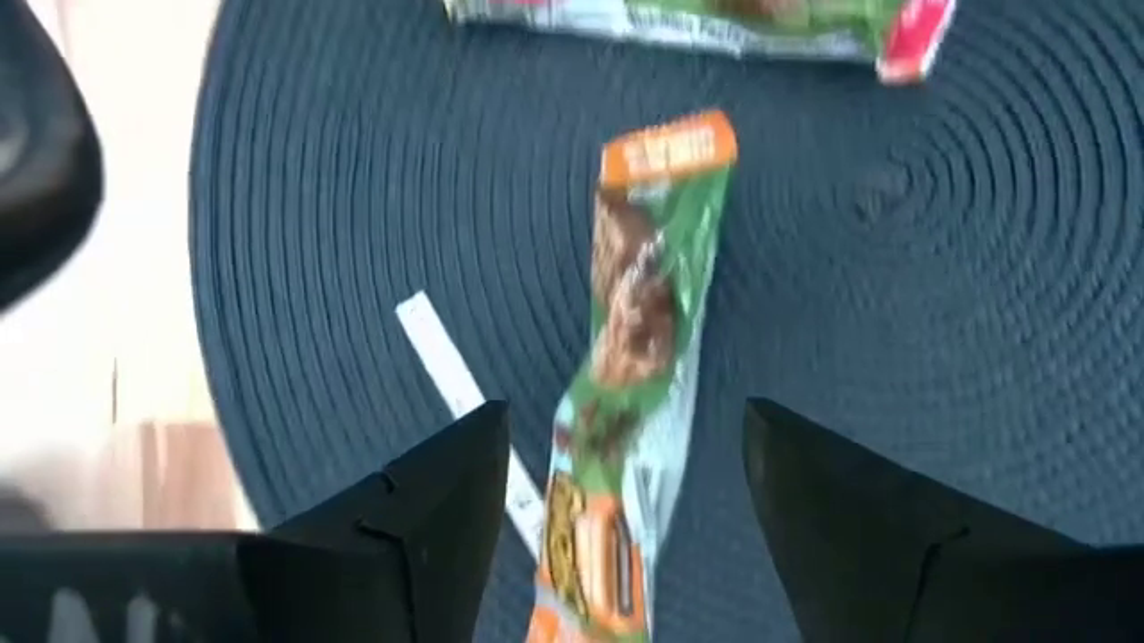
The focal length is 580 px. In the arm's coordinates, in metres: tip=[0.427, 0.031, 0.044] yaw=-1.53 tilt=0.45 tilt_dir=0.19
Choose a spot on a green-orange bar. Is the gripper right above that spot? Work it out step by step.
Green-orange bar: at (624, 358)
Where the gripper would land: (628, 421)
Offset right in the picture ≈ 0.000 m
Offset up in the picture ≈ 0.014 m
Picture right, in the arm's axes = (cos(yaw), sin(yaw)) = (cos(-1.53), sin(-1.53)) = (0.041, -0.999)
Picture up, in the arm's axes = (-sin(yaw), cos(yaw)) = (0.999, 0.041)
Move = offset right × picture right + offset up × picture up = 0.000 × (0.041, -0.999) + 0.014 × (0.999, 0.041) = (0.014, 0.001) m
Goal = tip + move = (0.427, 0.031) + (0.014, 0.001) = (0.441, 0.032) m
Length of the move = √(0.014² + 0.001²) = 0.014 m
Lined up (within 0.02 m)? 0.014 < 0.02, so yes
